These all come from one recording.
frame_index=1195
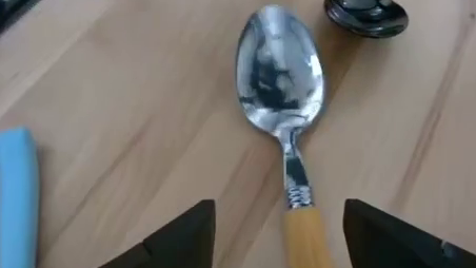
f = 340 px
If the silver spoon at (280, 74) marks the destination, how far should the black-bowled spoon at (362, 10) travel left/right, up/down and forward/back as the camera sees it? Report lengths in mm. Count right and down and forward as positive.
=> [-41, 34, -11]
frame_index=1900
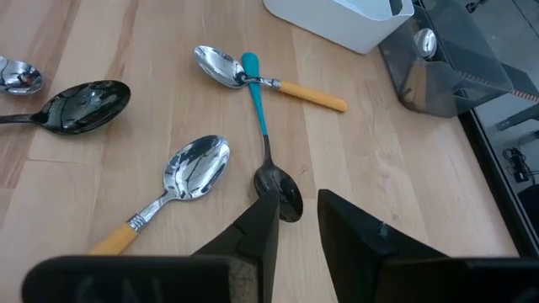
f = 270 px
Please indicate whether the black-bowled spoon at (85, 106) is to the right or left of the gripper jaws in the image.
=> left
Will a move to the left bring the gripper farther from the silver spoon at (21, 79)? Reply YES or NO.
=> NO
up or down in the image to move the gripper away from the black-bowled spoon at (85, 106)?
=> down
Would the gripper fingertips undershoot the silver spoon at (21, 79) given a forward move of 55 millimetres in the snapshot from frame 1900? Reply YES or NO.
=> YES
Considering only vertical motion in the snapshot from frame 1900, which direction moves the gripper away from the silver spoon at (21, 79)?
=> down
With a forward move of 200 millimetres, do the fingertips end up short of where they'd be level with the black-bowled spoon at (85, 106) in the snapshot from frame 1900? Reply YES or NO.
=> NO
